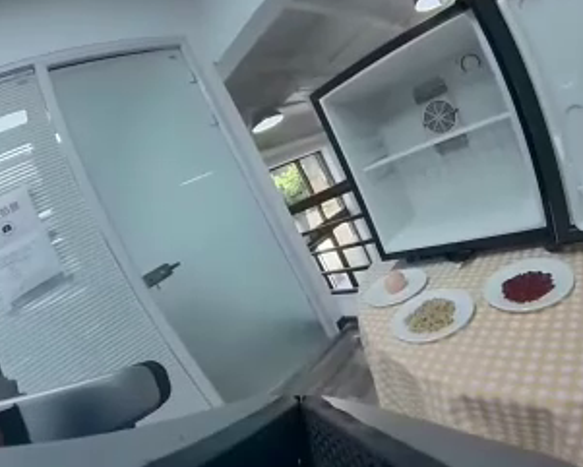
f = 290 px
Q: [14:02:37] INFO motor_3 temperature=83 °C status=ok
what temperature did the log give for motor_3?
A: the log gave 83 °C for motor_3.
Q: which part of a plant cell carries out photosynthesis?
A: the chloroplast
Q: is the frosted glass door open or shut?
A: the frosted glass door is shut.
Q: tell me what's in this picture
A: a tilted view of a room with a frosted glass door, an empty open fridge, and three plates of food-like items on a checkered tablecloth.
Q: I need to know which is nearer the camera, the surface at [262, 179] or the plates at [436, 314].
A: plates at [436, 314]
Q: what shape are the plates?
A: round
